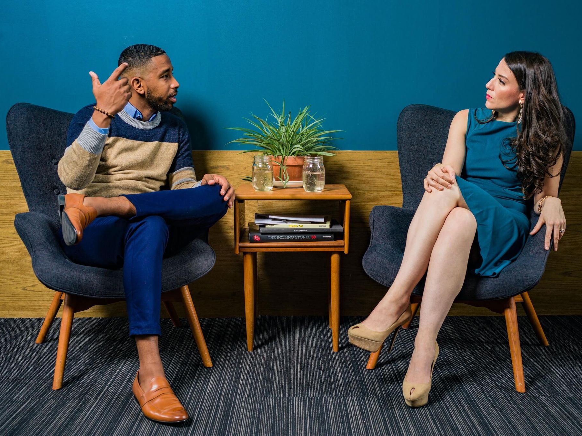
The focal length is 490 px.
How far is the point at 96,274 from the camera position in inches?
61.4

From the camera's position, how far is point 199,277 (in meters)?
1.71

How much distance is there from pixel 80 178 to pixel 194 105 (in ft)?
2.33

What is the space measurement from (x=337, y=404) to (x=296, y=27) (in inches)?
61.3

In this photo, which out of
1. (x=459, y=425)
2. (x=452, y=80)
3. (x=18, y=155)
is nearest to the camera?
(x=459, y=425)

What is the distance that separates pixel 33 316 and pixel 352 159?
1685 mm

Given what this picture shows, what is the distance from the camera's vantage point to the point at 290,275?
2.31m

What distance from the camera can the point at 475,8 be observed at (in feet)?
6.99

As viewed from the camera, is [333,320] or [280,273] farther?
[280,273]

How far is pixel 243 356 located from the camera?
190cm

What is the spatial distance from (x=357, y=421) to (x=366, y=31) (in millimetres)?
1602

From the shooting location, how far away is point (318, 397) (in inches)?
62.8

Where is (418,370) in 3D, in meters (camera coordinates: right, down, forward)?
(0.40, 0.48, 1.53)

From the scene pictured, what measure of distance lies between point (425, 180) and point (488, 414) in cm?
78

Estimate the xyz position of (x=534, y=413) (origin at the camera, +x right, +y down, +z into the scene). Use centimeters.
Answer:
(75, 60, 150)

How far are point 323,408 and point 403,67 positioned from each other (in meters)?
1.49

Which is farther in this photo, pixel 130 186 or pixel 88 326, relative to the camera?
pixel 88 326

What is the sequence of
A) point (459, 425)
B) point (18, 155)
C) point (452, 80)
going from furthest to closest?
1. point (452, 80)
2. point (18, 155)
3. point (459, 425)

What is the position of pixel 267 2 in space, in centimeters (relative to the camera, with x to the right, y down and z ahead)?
(-10, -94, 212)

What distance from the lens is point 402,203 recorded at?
2271mm

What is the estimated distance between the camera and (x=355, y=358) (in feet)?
6.16

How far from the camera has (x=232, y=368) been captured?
180 centimetres

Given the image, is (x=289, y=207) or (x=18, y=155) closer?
(x=18, y=155)
